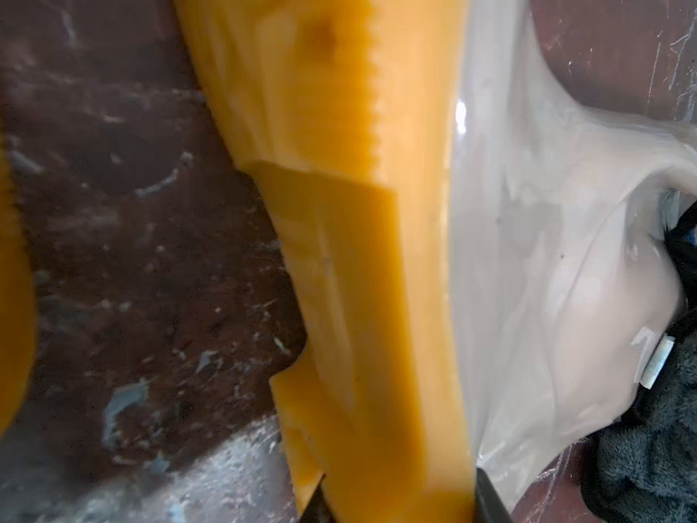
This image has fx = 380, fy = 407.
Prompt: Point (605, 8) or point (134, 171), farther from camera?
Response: point (605, 8)

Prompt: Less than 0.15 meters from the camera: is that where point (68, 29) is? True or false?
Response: true

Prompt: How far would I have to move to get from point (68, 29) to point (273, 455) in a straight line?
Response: 0.115 meters

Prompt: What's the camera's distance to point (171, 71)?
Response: 0.100 meters

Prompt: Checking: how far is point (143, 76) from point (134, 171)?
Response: 0.021 meters

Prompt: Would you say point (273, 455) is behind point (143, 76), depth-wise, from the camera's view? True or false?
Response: true

